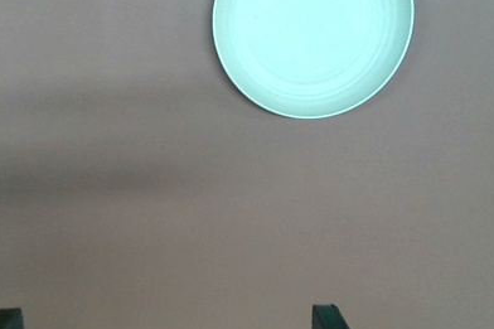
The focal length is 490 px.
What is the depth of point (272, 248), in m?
0.635
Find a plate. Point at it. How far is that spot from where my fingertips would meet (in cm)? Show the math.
Where the fingertips would meet: pixel (168, 314), depth ≈ 16.4 cm
Plate: pixel (314, 11), depth ≈ 56.1 cm
Ahead = object depth − fingertip depth = 56.1 − 16.4 = 39.7 cm
Right of the fingertips ≈ 14.2 cm
Down from the fingertips ≈ -20.4 cm
Distance = √(ahead² + right² + down²) = √(39.7² + 14.2² + (-20.4)²) = 46.8 cm
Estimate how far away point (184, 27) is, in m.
0.575
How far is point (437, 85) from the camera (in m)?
0.578
